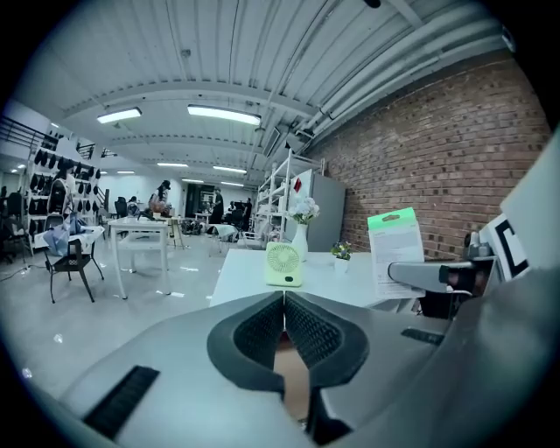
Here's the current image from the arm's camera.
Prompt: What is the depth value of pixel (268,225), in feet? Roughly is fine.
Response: 8 ft

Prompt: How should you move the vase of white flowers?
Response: Grip the vase gently around its body and keep it upright so it doesn't tip or break.

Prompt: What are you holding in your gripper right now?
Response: Nothing

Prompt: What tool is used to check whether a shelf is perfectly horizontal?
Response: A spirit level

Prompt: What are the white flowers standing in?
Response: A white vase

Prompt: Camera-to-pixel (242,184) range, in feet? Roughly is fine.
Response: 14 ft

